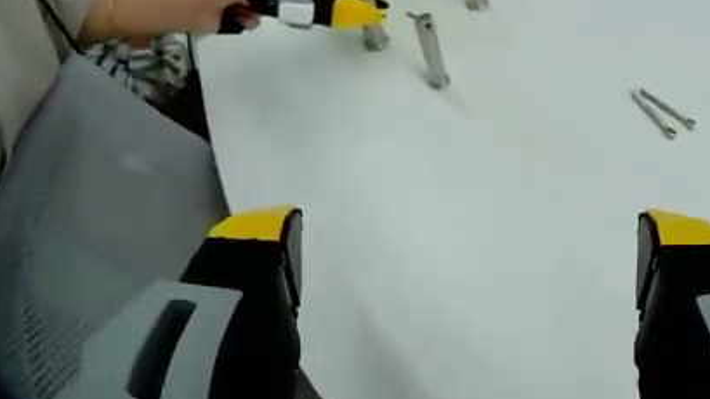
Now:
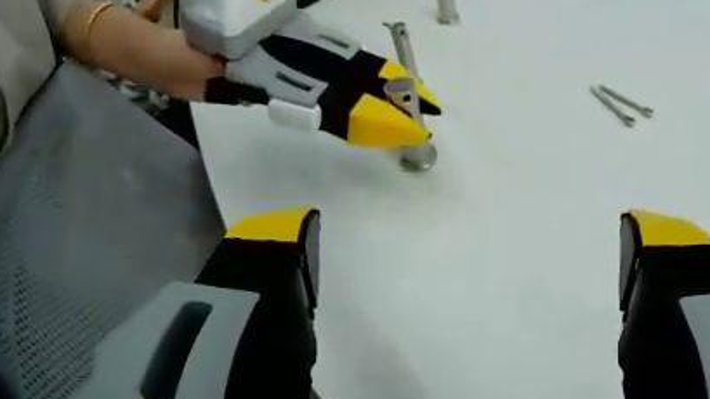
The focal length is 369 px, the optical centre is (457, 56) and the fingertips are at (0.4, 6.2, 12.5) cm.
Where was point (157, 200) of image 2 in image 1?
[165, 199]
